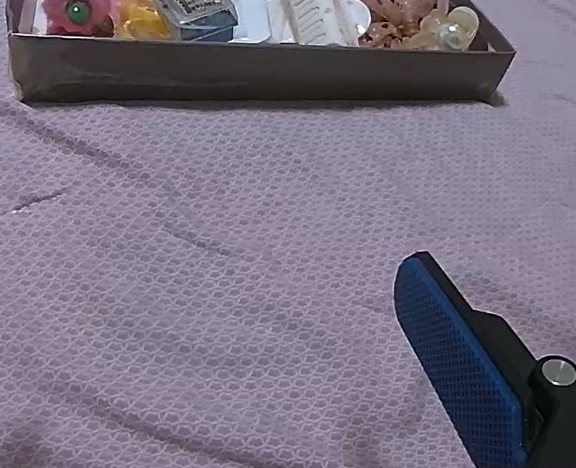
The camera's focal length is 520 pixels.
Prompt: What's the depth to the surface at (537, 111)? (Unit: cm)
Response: 33.8 centimetres.

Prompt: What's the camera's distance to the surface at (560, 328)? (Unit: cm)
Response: 23.0 centimetres.

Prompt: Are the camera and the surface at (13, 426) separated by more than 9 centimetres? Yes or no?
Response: Yes.

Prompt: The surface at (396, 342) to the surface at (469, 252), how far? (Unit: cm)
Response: 6.7 centimetres.

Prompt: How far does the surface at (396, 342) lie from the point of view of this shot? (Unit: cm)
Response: 20.5 centimetres.

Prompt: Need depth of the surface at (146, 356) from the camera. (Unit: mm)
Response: 176 millimetres.

